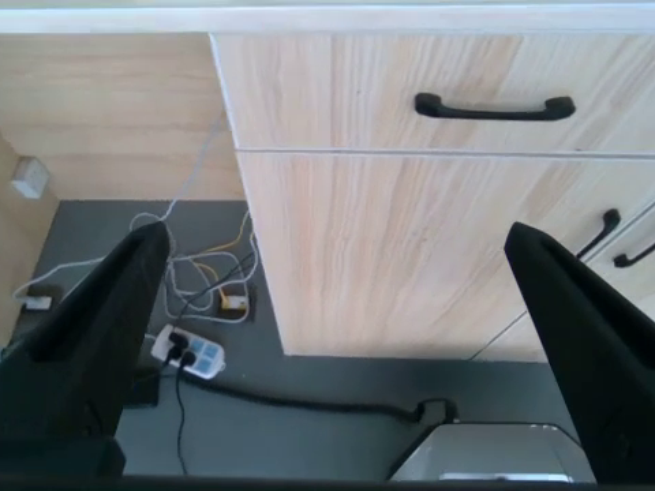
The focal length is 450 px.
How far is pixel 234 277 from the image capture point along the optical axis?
1142 millimetres

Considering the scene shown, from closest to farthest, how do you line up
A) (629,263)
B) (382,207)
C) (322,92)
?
(322,92) → (382,207) → (629,263)

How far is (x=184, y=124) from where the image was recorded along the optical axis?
100.9cm

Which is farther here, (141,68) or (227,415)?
(227,415)

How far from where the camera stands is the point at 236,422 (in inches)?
39.41

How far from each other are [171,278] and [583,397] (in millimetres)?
1136

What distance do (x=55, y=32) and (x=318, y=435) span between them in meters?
0.896

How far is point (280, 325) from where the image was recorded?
0.859 m

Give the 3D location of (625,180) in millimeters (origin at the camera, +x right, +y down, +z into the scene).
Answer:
(304, -66, 483)

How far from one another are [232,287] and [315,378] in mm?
301

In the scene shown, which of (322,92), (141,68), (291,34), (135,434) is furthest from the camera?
(135,434)

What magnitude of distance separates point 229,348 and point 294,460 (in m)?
0.286

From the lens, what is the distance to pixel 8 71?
0.893 m

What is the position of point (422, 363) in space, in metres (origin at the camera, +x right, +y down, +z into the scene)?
(0.219, 0.274, 1.068)

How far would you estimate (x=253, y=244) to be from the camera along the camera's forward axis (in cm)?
120.0

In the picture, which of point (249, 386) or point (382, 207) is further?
point (249, 386)

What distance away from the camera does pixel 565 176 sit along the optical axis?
0.476 meters

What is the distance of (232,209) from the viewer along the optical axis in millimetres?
1230

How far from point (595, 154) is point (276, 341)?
2.639ft

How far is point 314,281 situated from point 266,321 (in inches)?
17.65

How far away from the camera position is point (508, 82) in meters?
0.372

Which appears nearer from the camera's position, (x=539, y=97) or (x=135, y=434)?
(x=539, y=97)

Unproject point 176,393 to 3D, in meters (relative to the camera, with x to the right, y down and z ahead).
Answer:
(-0.342, 0.337, 1.024)
